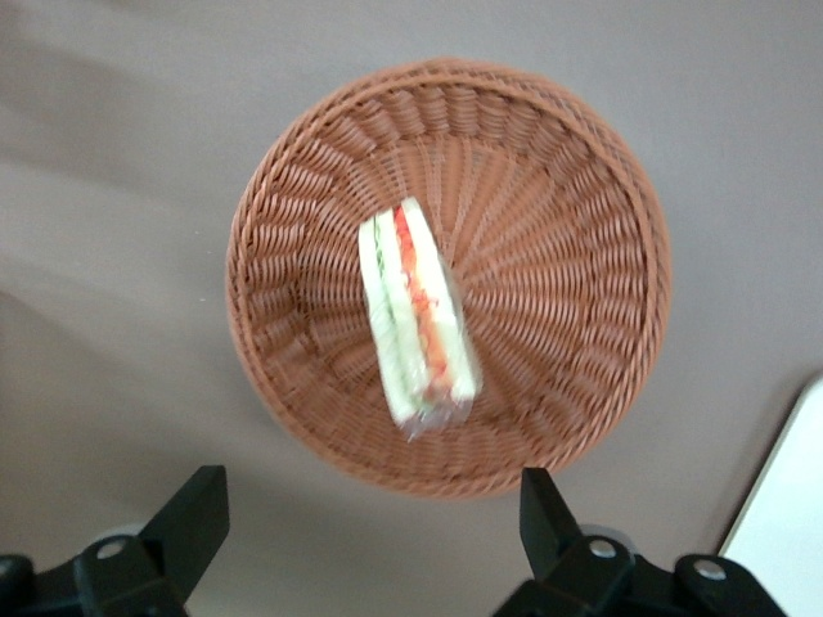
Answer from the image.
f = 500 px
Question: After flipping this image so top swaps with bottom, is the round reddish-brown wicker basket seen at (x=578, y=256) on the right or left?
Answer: Right

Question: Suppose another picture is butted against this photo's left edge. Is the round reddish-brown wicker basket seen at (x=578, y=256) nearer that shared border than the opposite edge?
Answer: No

